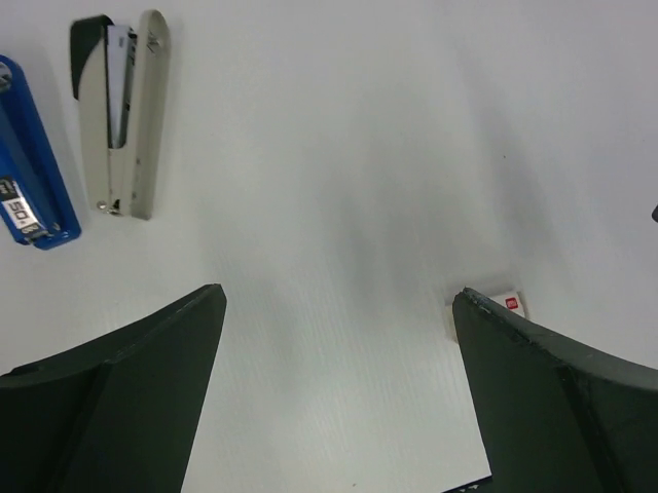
Report the point-to-point distance between the spot at [598, 381] and the spot at [599, 255].
Options: 31.4 centimeters | 68.9 centimeters
31.4 centimeters
How far back from the lens is the spot at [641, 287]?
Options: 138.9 centimeters | 67.5 centimeters | 285.7 centimeters | 32.8 centimeters
32.8 centimeters
Find the distance between the spot at [323, 312] and the camera.
Options: 48.2 centimeters | 75.7 centimeters | 19.6 centimeters | 30.7 centimeters
30.7 centimeters
Which one is less deep in the scene, the spot at [598, 381] or the spot at [399, 38]?
Options: the spot at [598, 381] | the spot at [399, 38]
the spot at [598, 381]
